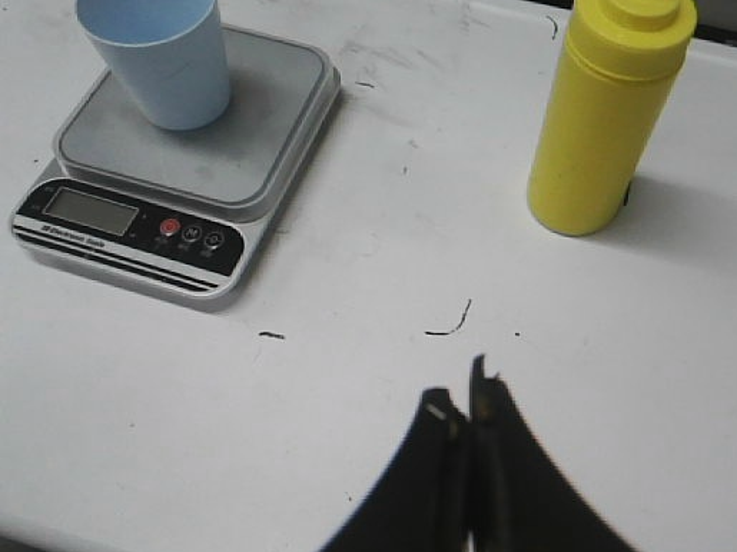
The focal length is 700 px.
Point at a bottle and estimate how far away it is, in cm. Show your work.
Position in the image: (607, 100)
Edges: (559, 60), (671, 90)
Apparent span = sqrt((671 - 559)^2 + (90 - 60)^2) = 116 px
Actual span ≈ 5.9 cm
Depth = focal length * actual span / apparent span = 700 * 5.9 / 116 = 35.6 cm
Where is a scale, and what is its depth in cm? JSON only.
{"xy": [178, 179], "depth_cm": 43.2}
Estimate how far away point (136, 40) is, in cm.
42.1
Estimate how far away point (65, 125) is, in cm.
45.0
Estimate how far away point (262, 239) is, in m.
0.454
